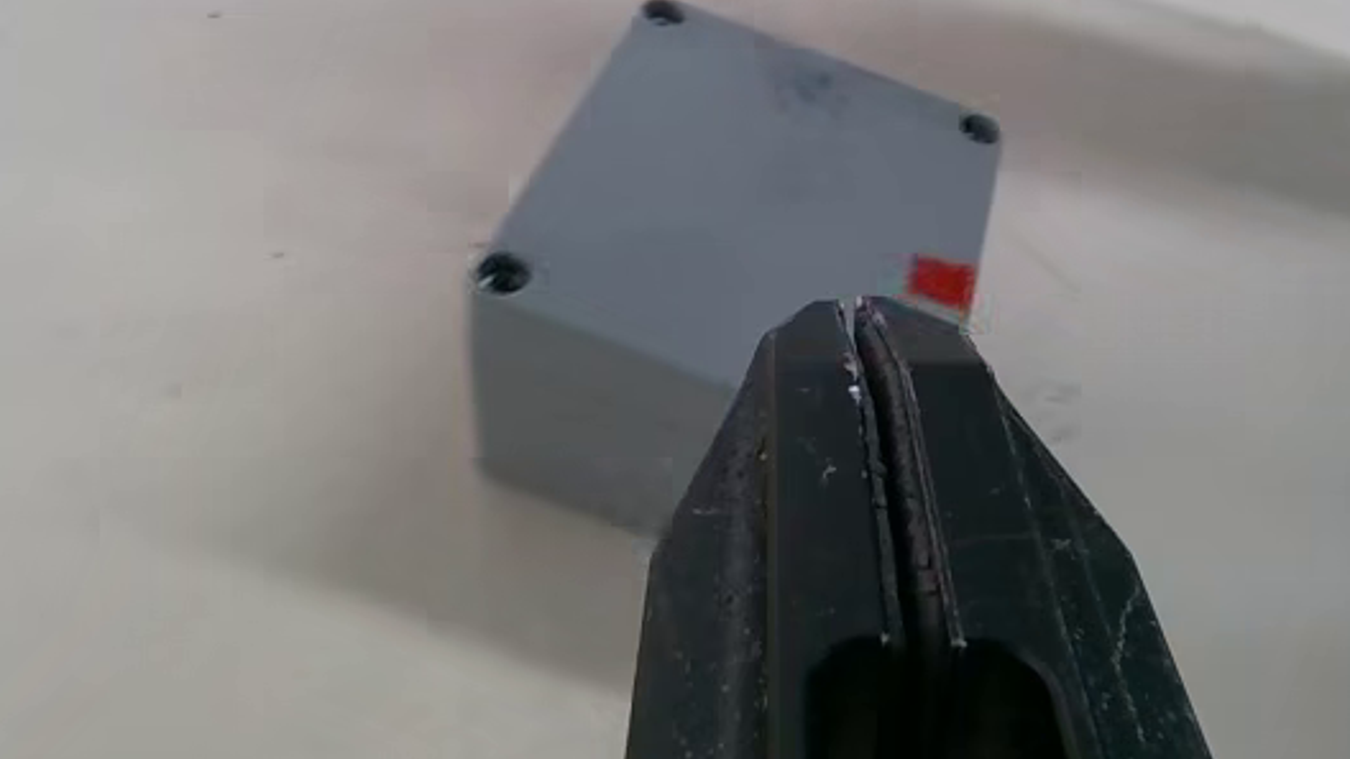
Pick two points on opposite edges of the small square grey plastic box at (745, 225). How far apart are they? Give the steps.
Real size: about 9.1 cm
Endpoints: (630, 531), (812, 50)
Size in pixels = sqrt((812 - 630)^2 + (531 - 50)^2) = 514 px
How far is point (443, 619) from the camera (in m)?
0.161
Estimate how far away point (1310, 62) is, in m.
0.329
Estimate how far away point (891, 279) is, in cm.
15.4
